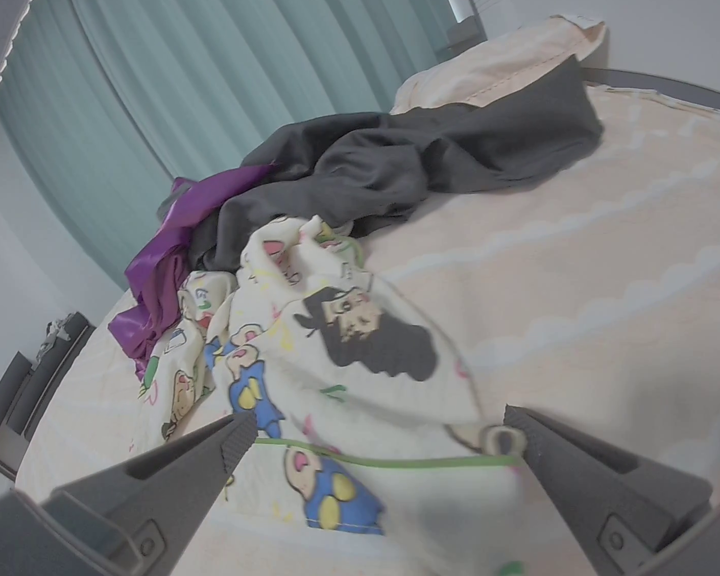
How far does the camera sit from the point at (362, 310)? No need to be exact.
5 in

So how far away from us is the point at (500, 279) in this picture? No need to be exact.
6 in

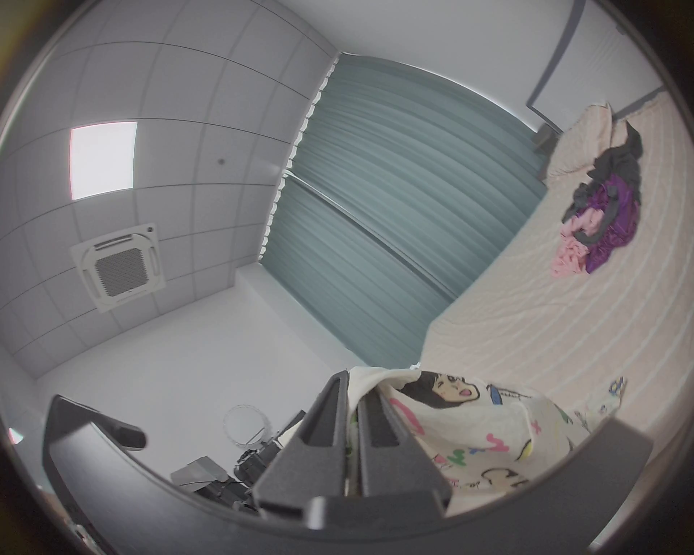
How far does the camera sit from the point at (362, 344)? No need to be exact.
99 in

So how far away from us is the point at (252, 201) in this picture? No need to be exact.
87 in

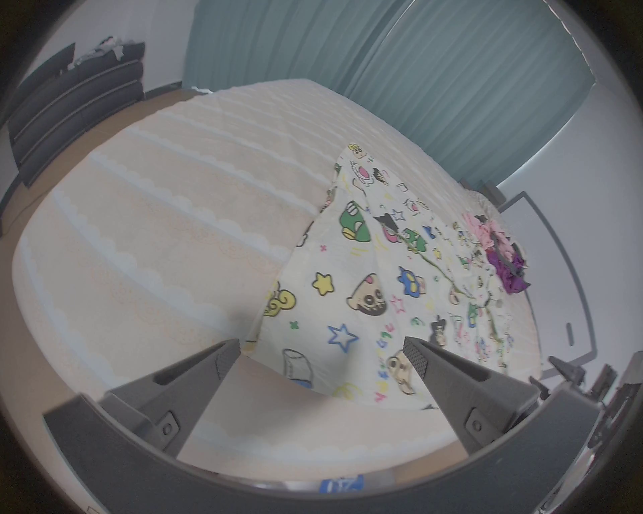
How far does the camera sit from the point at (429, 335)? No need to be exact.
7 in

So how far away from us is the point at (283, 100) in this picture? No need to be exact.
16 in

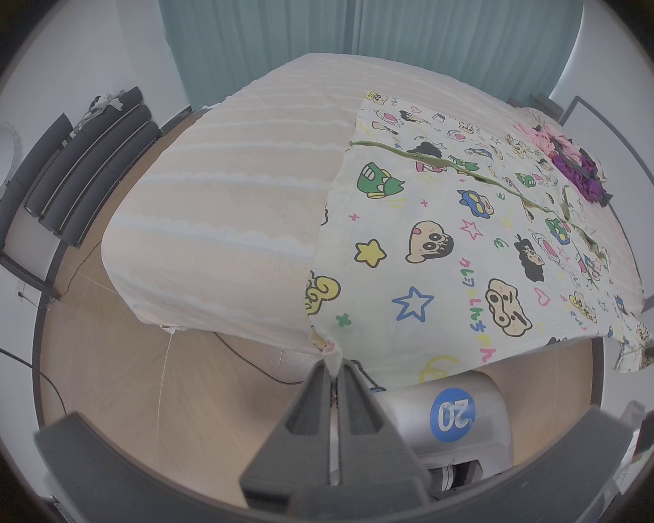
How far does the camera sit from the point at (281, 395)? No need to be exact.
17 in

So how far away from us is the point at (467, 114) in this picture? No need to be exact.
14 in

